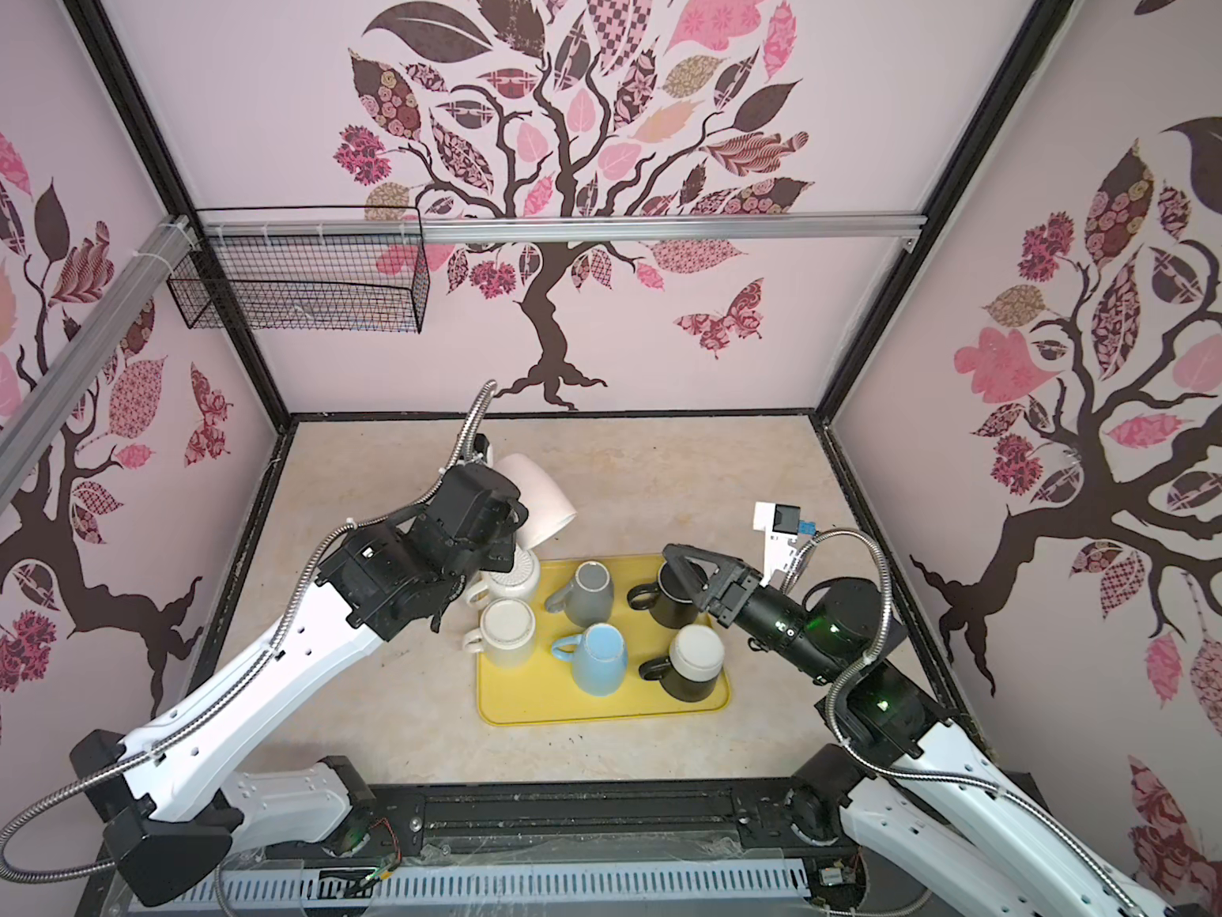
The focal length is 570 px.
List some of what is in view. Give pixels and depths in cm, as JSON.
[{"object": "white mug red interior", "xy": [505, 626], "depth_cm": 85.1}, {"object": "grey mug", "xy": [586, 601], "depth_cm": 88.0}, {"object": "black mug white base", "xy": [693, 665], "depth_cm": 78.9}, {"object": "black wire basket", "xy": [279, 262], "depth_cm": 96.0}]
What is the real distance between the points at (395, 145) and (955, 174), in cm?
84.8
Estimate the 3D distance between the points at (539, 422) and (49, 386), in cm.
81.4
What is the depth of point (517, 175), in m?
0.901
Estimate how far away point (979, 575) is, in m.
0.866
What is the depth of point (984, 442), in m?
0.845
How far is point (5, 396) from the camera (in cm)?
61.2
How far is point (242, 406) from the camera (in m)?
1.128
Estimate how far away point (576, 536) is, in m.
1.047
